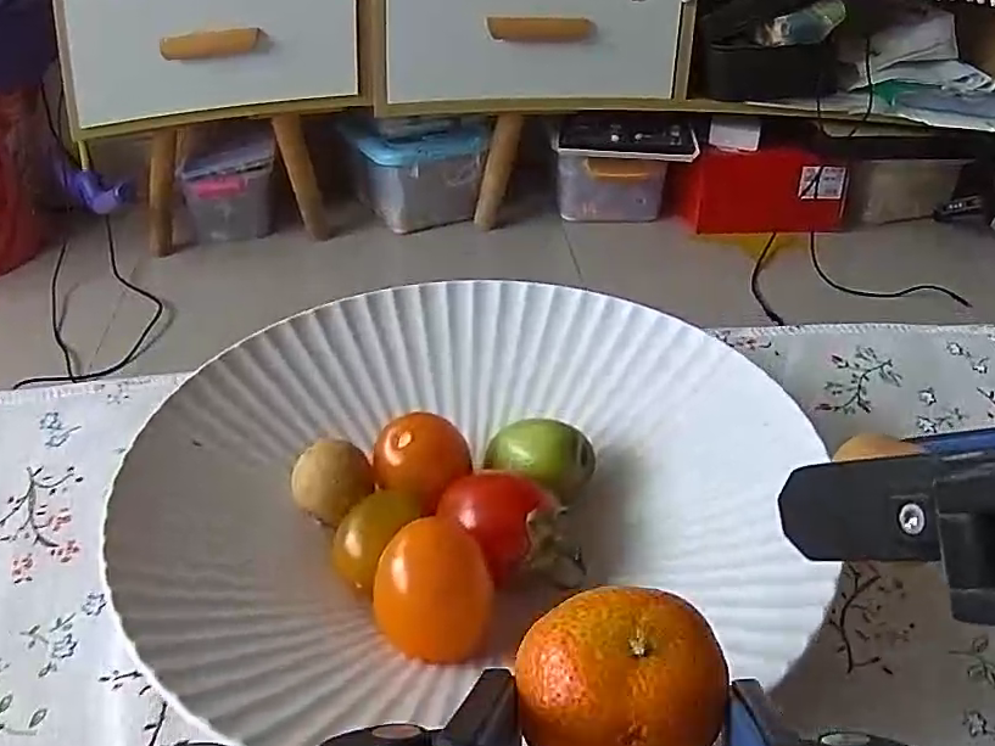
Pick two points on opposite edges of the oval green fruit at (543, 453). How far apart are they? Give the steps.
Physical size: about 3.1 cm
Endpoints: (497, 432), (590, 474)
Size in pixels = sqrt((590 - 497)^2 + (474 - 432)^2) = 102 px
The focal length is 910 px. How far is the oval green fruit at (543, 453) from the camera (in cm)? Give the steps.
Distance from the camera = focal length * physical size / size in pixels = 910 * 3.1 / 102 = 27.7 cm
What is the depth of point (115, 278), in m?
1.01
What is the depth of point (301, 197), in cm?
106.4
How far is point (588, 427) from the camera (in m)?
0.30
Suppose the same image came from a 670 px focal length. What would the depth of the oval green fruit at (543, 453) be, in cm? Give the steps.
Distance from the camera = focal length * physical size / size in pixels = 670 * 3.1 / 102 = 20.4 cm
